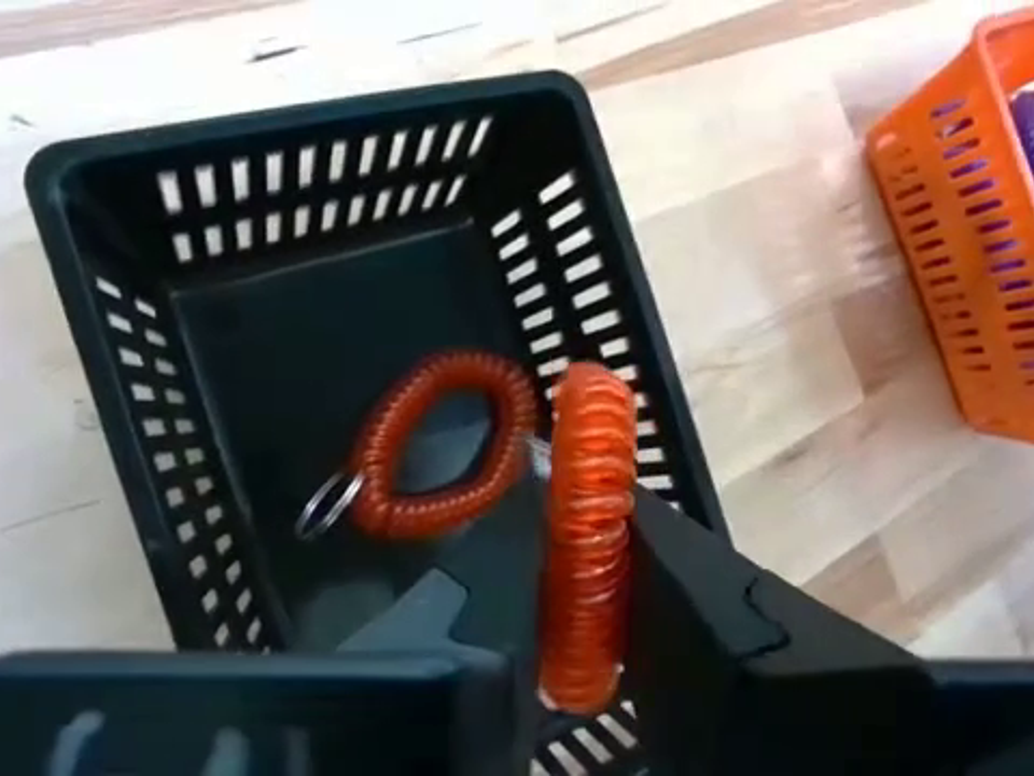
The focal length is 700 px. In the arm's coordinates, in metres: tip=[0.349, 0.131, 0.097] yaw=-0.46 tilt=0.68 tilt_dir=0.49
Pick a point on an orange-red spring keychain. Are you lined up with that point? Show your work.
Orange-red spring keychain: at (595, 410)
Where the gripper would land if lowered straight down: (435, 521)
Gap right in the image ≈ -0.010 m, ignoring height (the point only appears right of the landing spot because of the viewpoint)
Gap up in the image ≈ 0.013 m
Image right, in the arm's axes = (cos(yaw), sin(yaw)) = (cos(-0.46), sin(-0.46)) = (0.896, -0.444)
Image up, in the arm's axes = (-sin(yaw), cos(yaw)) = (0.444, 0.896)
Move = gap right × image right + gap up × image up = -0.010 × (0.896, -0.444) + 0.013 × (0.444, 0.896) = (-0.003, 0.016) m
Goal = tip + move = (0.349, 0.131) + (-0.003, 0.016) = (0.346, 0.147) m
Distance to move = √((-0.003)² + 0.016²) = 0.016 m
Lined up (within 0.02 m)? 0.016 < 0.02, so yes
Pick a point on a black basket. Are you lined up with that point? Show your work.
Black basket: at (294, 246)
Where the gripper would land if lowered straight down: (435, 521)
Gap right in the image ≈ -0.038 m
Gap up in the image ≈ 0.069 m
Image right, in the arm's axes = (cos(yaw), sin(yaw)) = (cos(-0.46), sin(-0.46)) = (0.896, -0.444)
Image up, in the arm's axes = (-sin(yaw), cos(yaw)) = (0.444, 0.896)
Move = gap right × image right + gap up × image up = -0.038 × (0.896, -0.444) + 0.069 × (0.444, 0.896) = (-0.003, 0.079) m
Goal = tip + move = (0.349, 0.131) + (-0.003, 0.079) = (0.346, 0.210) m
Distance to move = √((-0.003)² + 0.079²) = 0.079 m
Lined up (within 0.02 m)? 0.079 ≥ 0.02, so no
